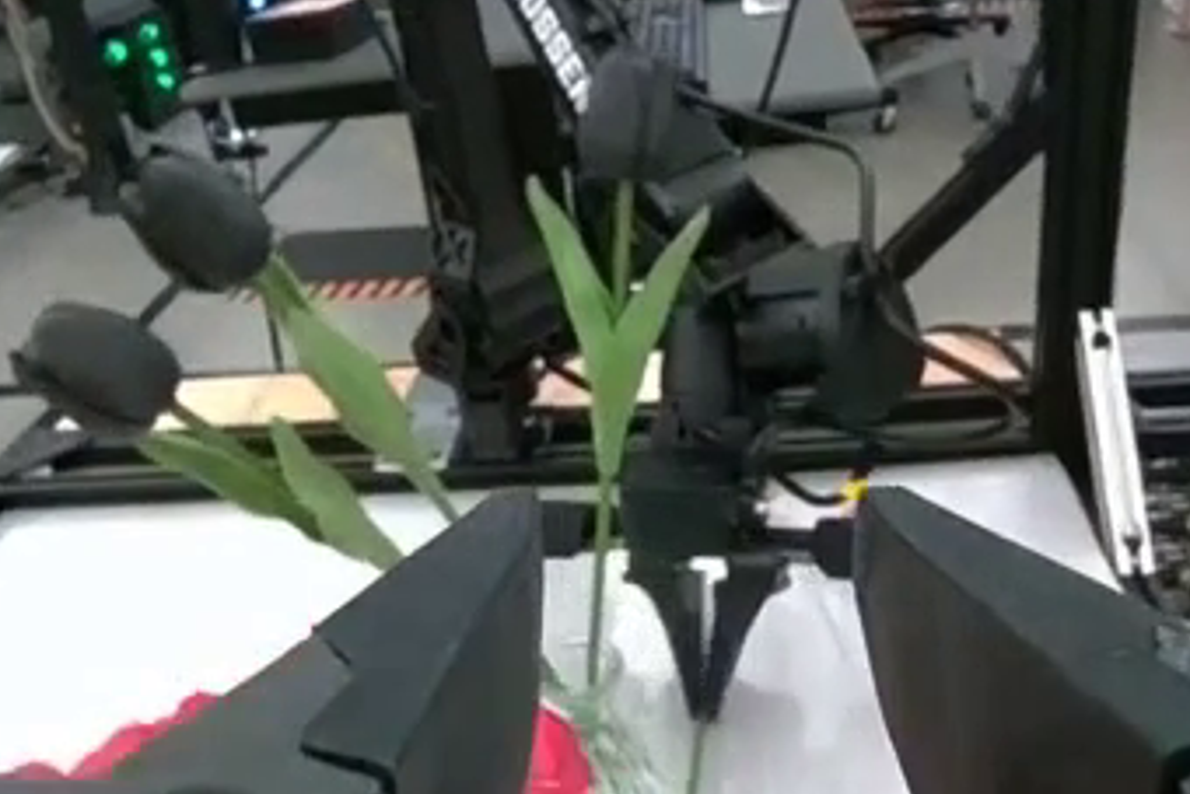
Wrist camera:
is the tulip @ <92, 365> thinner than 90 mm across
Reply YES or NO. YES
